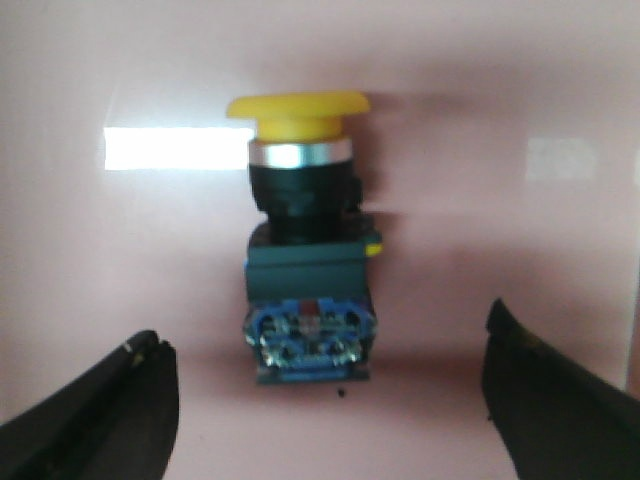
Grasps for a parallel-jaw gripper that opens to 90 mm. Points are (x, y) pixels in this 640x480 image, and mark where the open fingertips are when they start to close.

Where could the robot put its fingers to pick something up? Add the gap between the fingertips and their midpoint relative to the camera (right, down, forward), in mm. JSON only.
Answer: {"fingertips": [[215, 234], [409, 224]], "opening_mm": 59, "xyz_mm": [-1, 0, 149]}

